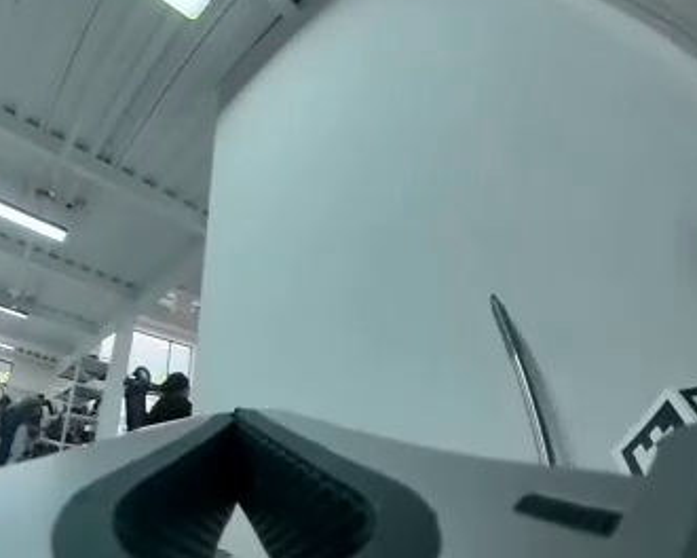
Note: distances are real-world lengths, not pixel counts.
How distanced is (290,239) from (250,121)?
907 mm

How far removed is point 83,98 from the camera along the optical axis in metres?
1.726

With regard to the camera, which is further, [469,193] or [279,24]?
[279,24]

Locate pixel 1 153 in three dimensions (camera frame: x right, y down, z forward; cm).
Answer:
(-326.8, -124.4, 172.1)

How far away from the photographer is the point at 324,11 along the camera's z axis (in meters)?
1.417

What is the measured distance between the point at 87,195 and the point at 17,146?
3.006ft

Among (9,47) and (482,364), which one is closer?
(482,364)

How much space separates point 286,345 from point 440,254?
0.416m

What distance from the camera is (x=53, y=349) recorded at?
4.159 meters

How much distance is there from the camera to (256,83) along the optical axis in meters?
1.592

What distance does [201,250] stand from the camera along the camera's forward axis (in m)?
3.441

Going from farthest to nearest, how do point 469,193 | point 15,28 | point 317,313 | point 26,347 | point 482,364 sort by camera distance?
1. point 26,347
2. point 15,28
3. point 317,313
4. point 469,193
5. point 482,364

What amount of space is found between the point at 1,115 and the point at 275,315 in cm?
309.8

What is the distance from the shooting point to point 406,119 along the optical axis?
0.825 metres

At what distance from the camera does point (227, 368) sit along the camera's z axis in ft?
2.866

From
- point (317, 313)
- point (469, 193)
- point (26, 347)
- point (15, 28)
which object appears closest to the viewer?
point (469, 193)

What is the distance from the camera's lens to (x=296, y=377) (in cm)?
73.0

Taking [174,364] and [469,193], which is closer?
[469,193]

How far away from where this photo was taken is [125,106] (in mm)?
1947

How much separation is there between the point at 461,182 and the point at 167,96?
244.9 centimetres

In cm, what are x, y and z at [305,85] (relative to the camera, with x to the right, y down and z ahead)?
(-14.0, -82.2, 122.6)

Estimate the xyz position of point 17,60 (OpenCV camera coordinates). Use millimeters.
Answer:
(-2376, -1735, 1217)

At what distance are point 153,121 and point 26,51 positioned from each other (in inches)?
48.20
